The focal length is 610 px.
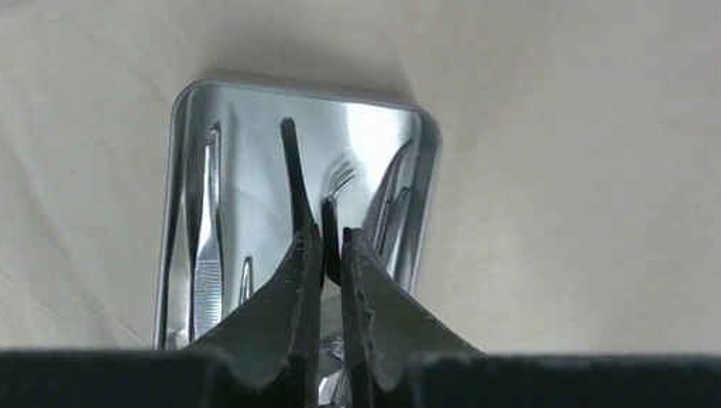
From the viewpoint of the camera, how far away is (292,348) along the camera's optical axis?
0.255ft

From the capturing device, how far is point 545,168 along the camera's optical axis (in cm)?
23.7

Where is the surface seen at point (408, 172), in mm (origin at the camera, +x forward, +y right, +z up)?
(211, 16, 11)

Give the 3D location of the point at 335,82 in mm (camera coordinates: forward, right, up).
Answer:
(217, -9, 44)

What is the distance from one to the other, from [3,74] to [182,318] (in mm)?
105

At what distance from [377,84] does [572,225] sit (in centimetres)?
9.7

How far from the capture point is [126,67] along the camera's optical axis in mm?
206

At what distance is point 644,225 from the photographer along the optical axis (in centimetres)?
25.0

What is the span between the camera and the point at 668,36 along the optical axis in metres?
0.227

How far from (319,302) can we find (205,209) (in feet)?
0.385

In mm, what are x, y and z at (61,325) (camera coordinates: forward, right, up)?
(234, -116, -47)

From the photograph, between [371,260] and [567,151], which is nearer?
[371,260]

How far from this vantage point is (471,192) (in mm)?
236

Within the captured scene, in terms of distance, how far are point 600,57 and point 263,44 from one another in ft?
0.406

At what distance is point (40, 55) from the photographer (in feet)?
0.661

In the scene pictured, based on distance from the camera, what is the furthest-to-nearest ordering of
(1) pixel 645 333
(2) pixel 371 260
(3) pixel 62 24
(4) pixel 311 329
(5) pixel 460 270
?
(1) pixel 645 333 → (5) pixel 460 270 → (3) pixel 62 24 → (2) pixel 371 260 → (4) pixel 311 329

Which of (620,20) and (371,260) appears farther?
(620,20)

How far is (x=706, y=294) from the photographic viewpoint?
26.3 centimetres

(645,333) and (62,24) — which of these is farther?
(645,333)

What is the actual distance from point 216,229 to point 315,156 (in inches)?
1.64

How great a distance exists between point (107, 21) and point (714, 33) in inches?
8.67

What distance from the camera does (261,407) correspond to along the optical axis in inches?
1.73

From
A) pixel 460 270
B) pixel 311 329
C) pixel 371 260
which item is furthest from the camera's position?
pixel 460 270
